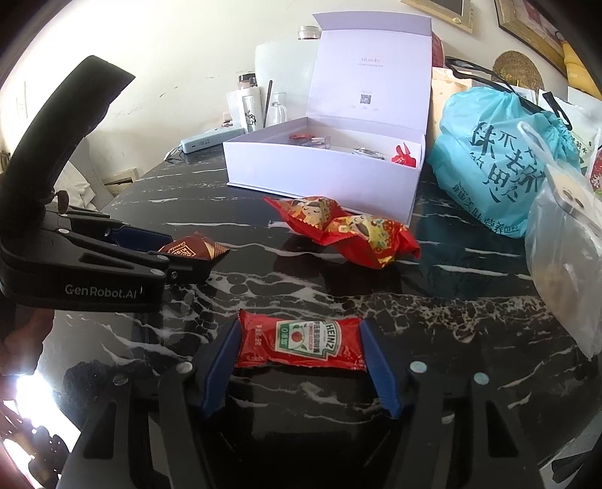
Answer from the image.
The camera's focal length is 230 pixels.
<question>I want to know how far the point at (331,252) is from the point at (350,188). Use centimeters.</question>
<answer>7.0 cm.</answer>
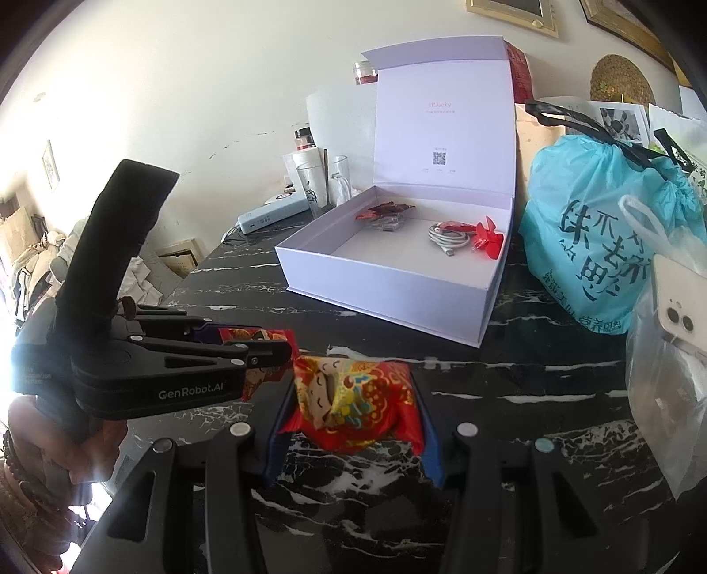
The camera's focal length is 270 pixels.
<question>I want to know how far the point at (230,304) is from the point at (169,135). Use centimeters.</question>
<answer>83.7 cm.</answer>
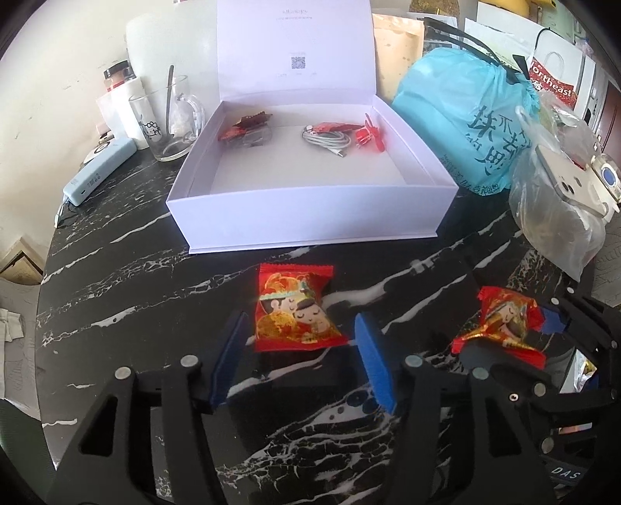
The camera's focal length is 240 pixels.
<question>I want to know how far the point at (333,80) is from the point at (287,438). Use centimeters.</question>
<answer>38.8 cm.</answer>
